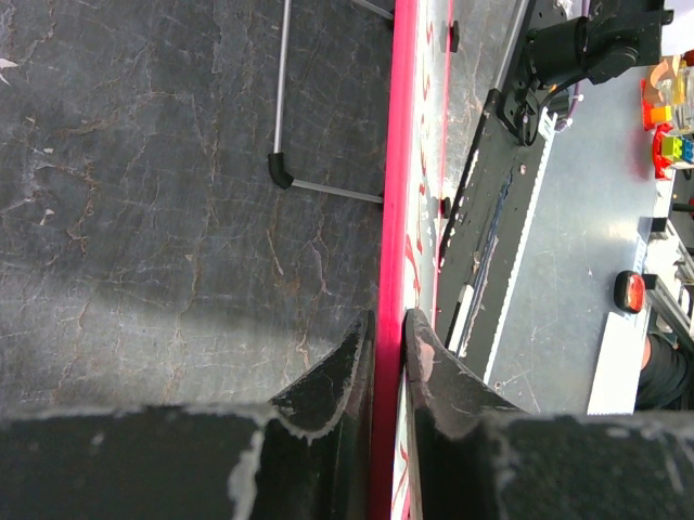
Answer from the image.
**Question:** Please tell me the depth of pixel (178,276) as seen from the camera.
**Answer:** 0.295 m.

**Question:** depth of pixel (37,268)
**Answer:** 0.253 m.

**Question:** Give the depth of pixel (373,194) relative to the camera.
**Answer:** 0.389 m.

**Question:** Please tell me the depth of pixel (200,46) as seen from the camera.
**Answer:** 0.299 m.

